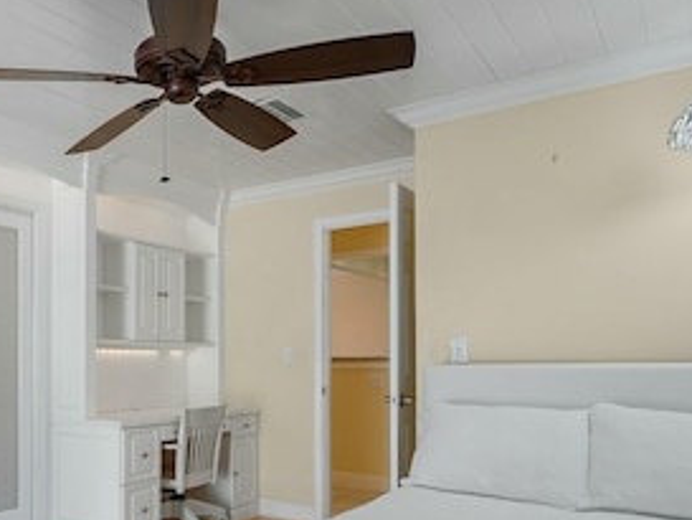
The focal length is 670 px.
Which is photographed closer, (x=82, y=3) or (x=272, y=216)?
(x=82, y=3)

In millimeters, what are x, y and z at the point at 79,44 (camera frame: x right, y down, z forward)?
(-1098, -881, 2732)

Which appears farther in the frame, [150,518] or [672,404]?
[150,518]

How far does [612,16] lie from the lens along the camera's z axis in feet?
10.1

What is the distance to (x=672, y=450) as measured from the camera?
264cm

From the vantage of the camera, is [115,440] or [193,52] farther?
[115,440]

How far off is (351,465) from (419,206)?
10.5 ft

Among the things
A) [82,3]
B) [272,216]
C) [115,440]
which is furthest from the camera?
[272,216]

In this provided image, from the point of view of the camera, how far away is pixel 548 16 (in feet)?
9.89

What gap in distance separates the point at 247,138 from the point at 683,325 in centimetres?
198

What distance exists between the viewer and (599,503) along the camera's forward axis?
2.59 m

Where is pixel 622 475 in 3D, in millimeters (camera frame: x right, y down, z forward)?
(929, 780, 2620)

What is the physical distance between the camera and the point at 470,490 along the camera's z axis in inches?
108

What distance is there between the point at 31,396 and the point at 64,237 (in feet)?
3.35

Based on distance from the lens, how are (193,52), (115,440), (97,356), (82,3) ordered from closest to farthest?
1. (193,52)
2. (82,3)
3. (115,440)
4. (97,356)

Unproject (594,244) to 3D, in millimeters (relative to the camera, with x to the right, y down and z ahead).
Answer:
(1034, -32, 3432)

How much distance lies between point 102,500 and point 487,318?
2323mm

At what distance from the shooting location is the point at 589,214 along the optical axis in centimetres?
346

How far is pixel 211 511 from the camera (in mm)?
4443

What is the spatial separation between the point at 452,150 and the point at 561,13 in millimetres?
894

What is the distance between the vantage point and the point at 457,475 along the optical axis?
2.79m

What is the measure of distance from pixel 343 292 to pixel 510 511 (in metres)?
4.33

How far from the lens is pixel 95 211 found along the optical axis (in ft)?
13.3
